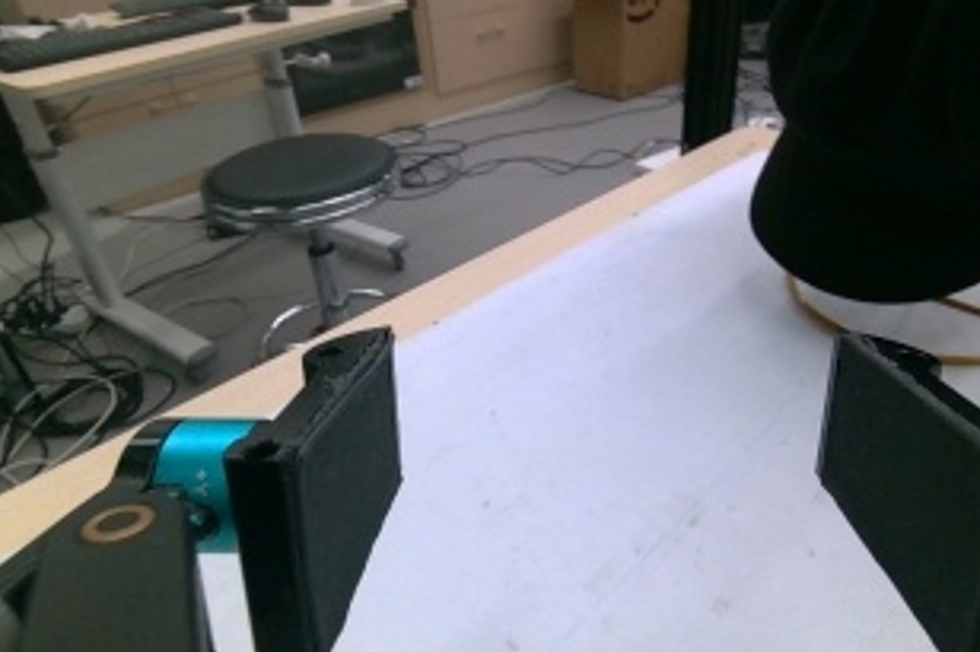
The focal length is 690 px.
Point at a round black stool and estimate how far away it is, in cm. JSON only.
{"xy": [297, 182], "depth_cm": 105.9}
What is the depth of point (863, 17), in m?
0.295
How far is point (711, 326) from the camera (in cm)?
41.9
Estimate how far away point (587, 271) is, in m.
0.479
